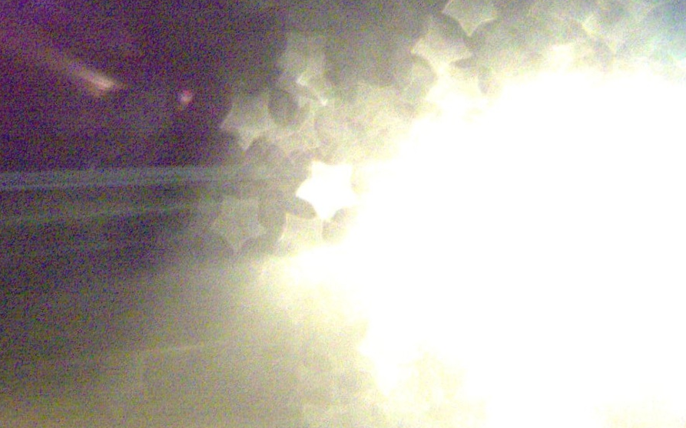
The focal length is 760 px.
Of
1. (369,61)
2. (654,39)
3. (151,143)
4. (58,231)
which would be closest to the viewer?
(58,231)

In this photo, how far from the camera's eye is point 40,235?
993cm

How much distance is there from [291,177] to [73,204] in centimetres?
561

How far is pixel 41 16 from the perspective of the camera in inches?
826

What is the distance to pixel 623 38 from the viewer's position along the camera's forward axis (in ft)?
138

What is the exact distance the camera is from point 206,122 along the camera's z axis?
934 inches

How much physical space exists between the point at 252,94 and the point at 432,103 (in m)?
10.4

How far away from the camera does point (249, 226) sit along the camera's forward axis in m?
11.4

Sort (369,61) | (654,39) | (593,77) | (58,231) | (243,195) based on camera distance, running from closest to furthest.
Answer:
(58,231) < (243,195) < (369,61) < (593,77) < (654,39)

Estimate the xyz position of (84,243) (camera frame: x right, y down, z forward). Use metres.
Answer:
(-3.26, 0.38, 9.39)

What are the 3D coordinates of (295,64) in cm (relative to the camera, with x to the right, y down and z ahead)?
(-155, -469, 2467)

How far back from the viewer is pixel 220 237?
10.2 meters

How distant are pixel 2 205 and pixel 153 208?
261 centimetres

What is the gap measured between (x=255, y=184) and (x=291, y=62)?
7.87m

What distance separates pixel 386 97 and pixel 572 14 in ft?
61.9

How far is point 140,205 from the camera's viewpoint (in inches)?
527

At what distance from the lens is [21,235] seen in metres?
10.1

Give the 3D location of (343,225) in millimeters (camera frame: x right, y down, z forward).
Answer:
(-19, 166, 11755)

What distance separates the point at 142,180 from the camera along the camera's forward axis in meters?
13.8

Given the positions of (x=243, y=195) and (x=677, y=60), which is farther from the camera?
(x=677, y=60)

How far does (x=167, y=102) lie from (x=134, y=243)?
13.6 m

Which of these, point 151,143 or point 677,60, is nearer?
point 151,143

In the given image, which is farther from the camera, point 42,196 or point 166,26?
point 166,26
